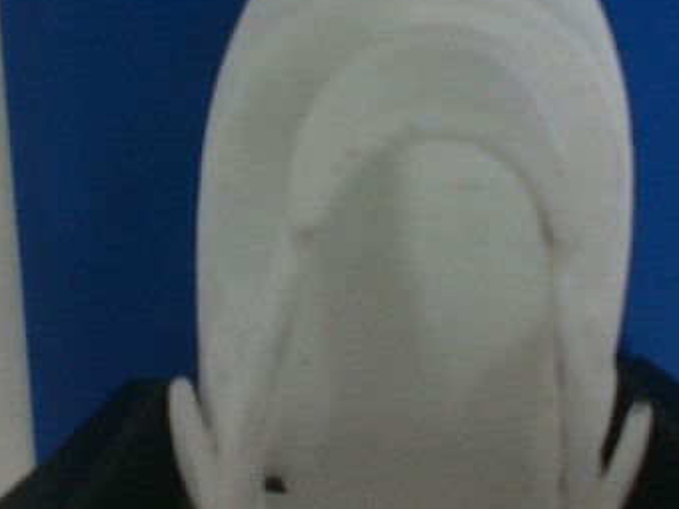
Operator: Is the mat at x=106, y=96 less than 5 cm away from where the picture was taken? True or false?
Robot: False
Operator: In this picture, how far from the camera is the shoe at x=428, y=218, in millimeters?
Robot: Roughly 120 mm.
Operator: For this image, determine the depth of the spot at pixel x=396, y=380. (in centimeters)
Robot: Roughly 13.0 cm from the viewpoint.
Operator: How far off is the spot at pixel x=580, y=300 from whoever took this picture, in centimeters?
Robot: The spot at pixel x=580, y=300 sits about 12.8 cm away.
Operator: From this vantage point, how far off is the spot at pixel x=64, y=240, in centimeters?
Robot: The depth is 14.2 cm.
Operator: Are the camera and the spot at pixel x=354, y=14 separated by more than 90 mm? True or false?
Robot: True
